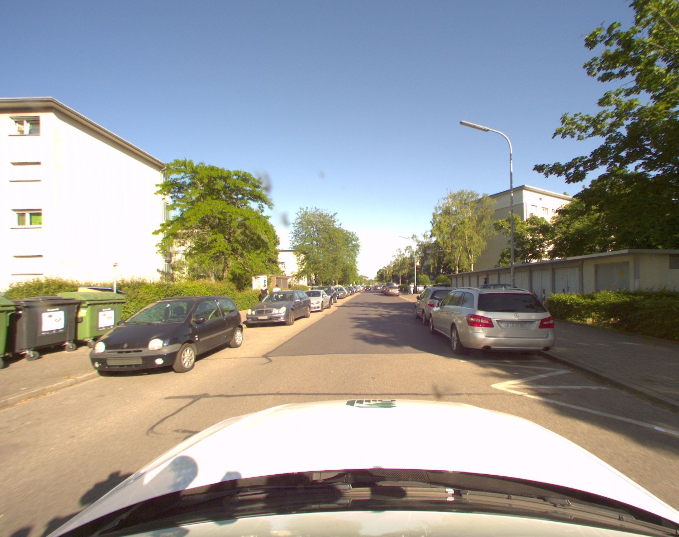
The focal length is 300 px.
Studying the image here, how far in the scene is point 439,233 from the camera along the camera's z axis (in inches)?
1775

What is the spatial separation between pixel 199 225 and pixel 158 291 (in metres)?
14.4

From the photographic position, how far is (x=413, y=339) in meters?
8.34

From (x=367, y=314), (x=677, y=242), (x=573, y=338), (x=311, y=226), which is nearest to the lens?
(x=573, y=338)

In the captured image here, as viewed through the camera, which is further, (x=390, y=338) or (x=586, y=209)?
(x=586, y=209)

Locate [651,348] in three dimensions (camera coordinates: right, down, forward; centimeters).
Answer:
(656, 166, 570)

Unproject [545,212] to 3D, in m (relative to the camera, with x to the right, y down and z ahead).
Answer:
(34.60, -9.32, 48.38)

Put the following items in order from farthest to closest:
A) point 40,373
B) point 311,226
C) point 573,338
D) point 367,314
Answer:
point 311,226 > point 367,314 > point 573,338 > point 40,373

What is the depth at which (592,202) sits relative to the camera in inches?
451

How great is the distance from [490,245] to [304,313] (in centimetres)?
4446

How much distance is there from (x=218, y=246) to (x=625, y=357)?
21421 millimetres

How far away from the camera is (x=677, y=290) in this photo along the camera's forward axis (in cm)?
1174

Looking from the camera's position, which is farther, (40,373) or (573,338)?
(573,338)

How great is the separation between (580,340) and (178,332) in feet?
29.8

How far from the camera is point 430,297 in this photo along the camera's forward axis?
11258mm

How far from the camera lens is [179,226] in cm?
2225

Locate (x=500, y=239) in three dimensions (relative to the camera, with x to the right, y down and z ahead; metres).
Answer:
(27.30, -4.92, 49.20)

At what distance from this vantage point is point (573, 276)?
656 inches

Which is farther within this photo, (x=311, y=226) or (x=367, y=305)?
(x=311, y=226)

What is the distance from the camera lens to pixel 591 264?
15.0 metres

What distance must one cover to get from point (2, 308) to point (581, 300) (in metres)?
15.0

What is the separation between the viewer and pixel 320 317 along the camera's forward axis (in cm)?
1532

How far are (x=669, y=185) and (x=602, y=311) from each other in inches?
182
